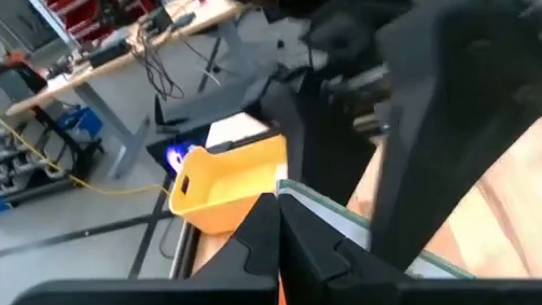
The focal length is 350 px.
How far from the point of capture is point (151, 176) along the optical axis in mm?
2373

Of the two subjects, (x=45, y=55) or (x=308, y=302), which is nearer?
(x=308, y=302)

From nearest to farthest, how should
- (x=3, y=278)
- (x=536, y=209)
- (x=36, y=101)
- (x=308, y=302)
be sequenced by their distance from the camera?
1. (x=308, y=302)
2. (x=536, y=209)
3. (x=36, y=101)
4. (x=3, y=278)

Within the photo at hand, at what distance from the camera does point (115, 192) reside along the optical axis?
2.40 meters

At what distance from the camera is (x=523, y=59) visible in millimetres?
104

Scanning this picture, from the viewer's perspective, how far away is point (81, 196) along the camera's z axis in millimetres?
2569

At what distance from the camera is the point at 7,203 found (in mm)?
2866

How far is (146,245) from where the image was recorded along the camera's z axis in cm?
188.5

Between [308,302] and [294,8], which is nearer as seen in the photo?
[308,302]

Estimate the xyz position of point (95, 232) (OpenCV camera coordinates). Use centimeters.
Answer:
(-113.2, 51.3, 216.4)

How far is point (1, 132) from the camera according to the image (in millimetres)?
2275

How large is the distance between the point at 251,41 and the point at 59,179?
6.607ft

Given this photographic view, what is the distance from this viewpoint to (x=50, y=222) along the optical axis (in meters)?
2.48

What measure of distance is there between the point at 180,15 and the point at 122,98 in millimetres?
2036

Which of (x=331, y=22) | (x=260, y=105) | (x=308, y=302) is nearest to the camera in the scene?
(x=308, y=302)

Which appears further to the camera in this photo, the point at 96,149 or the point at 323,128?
the point at 96,149

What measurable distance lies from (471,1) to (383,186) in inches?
2.19

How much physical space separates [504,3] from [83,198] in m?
2.87

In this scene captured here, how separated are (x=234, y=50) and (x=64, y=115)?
1.78 m

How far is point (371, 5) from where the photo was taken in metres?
0.14

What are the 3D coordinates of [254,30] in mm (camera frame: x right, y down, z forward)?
(-162, -1177, 3362)

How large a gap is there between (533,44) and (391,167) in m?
0.05

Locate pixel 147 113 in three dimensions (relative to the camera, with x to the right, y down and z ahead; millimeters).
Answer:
(-1109, -346, 3041)
